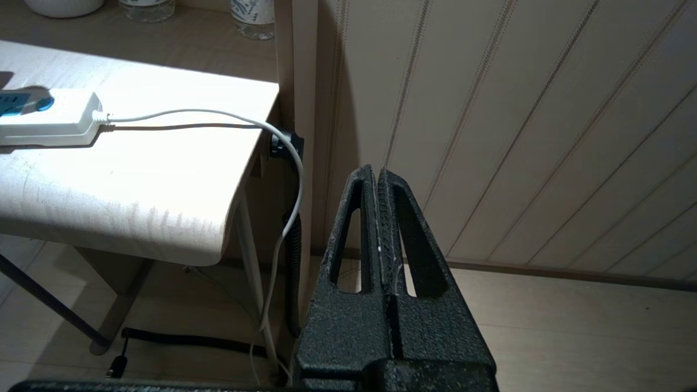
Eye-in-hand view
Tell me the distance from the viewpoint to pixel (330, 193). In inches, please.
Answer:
36.5
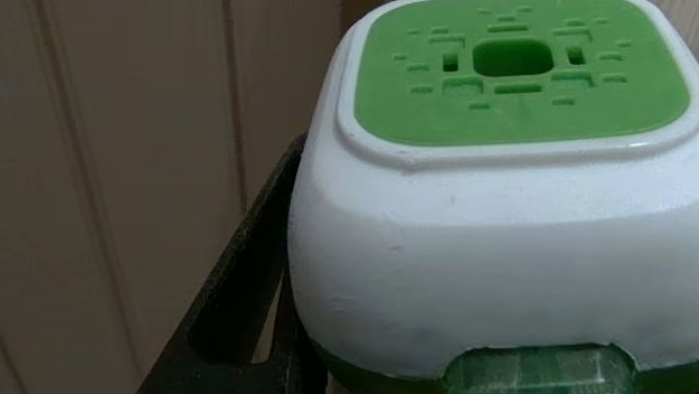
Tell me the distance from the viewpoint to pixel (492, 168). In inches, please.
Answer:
3.0
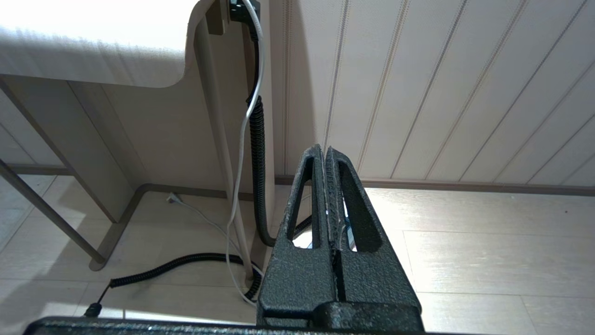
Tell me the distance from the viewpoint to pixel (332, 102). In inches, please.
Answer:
32.8
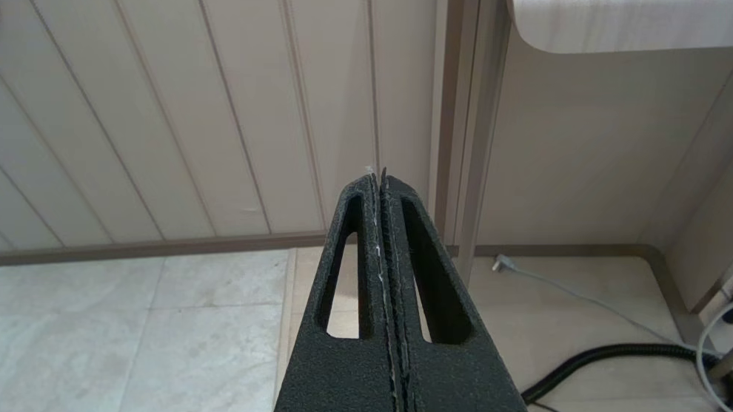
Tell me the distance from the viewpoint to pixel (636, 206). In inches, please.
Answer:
37.4
